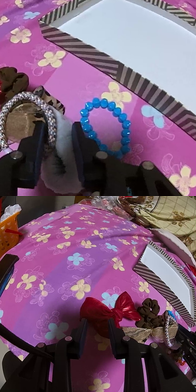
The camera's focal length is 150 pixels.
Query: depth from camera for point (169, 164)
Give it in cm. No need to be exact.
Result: Approx. 15 cm.
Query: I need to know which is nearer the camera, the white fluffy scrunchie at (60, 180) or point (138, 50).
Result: The white fluffy scrunchie at (60, 180).
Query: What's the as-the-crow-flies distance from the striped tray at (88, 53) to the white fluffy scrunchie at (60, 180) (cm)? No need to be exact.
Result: Approx. 15 cm.
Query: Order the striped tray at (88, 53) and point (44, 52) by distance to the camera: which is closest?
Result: The striped tray at (88, 53).
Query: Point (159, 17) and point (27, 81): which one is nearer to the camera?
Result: Point (27, 81).
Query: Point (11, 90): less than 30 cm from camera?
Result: Yes.
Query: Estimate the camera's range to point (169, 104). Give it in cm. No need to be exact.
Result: Approx. 16 cm.
